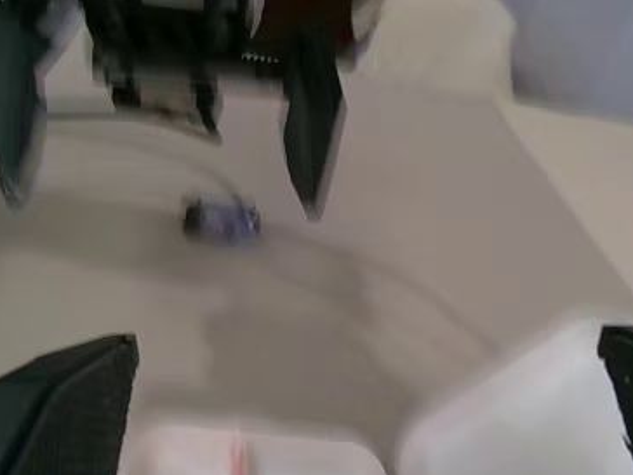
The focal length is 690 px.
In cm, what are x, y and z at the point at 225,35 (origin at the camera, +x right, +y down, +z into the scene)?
(-3.1, -6.8, 23.9)

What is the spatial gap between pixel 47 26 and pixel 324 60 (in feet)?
0.29

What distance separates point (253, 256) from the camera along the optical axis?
0.35 meters

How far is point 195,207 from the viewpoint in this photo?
35.7cm

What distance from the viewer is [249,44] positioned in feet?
0.80

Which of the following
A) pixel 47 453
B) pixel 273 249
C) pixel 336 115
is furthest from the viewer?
pixel 273 249

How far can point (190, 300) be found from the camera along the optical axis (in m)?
0.32

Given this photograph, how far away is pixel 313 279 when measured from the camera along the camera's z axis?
34.9 cm

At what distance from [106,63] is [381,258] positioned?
0.19m

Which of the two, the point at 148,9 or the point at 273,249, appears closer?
the point at 148,9

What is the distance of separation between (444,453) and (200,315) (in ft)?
0.44

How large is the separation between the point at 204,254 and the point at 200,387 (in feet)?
0.31

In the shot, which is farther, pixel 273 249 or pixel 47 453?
pixel 273 249

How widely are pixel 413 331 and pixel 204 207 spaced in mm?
124

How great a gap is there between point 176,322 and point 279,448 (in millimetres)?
84

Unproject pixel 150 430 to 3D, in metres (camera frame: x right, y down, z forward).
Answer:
(-0.060, 0.070, 0.243)

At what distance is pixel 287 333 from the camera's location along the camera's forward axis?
0.31 m

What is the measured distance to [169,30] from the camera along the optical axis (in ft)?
0.78

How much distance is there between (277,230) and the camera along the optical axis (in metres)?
0.38

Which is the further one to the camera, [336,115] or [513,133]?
[513,133]

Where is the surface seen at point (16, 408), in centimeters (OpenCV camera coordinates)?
(-3.1, 1.7, 6.8)

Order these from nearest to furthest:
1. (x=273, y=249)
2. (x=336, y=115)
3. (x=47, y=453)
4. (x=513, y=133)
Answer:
1. (x=47, y=453)
2. (x=336, y=115)
3. (x=273, y=249)
4. (x=513, y=133)

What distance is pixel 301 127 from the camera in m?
0.23
